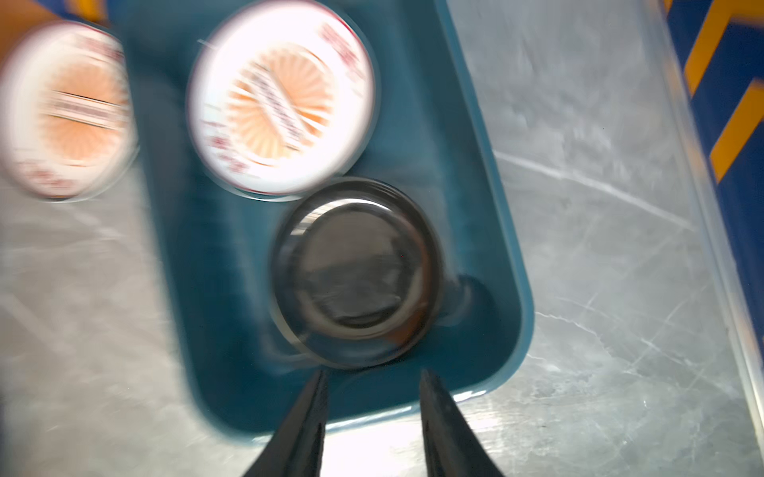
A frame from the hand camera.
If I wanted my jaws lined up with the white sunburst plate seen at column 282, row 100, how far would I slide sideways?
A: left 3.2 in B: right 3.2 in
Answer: A
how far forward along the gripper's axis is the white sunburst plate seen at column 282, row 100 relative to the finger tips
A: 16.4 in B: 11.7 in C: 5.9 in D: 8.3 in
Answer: D
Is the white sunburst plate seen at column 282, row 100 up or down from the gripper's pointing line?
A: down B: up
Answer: B
